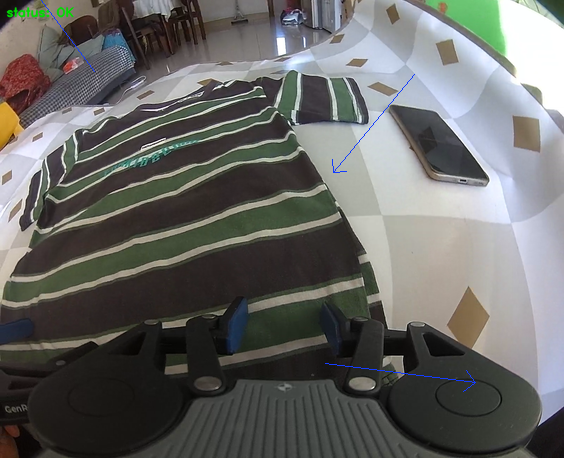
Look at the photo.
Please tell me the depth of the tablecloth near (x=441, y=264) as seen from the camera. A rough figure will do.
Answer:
About 176 mm.
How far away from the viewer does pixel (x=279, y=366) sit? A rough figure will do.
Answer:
About 150 mm from the camera.
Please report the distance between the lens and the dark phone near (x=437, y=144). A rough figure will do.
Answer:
It's about 244 mm away.
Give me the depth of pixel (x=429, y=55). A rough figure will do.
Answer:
About 314 mm.
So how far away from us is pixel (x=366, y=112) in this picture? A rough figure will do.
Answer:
It's about 292 mm away.
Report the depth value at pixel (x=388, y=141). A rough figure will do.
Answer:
262 mm, roughly.
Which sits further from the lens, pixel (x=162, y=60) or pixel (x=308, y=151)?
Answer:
Farther: pixel (x=162, y=60)
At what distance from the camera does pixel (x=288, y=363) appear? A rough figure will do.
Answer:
Its depth is about 150 mm.
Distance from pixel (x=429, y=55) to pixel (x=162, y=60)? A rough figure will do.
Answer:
Around 2591 mm.
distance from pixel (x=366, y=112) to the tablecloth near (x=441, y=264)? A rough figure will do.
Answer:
My estimate is 217 mm.
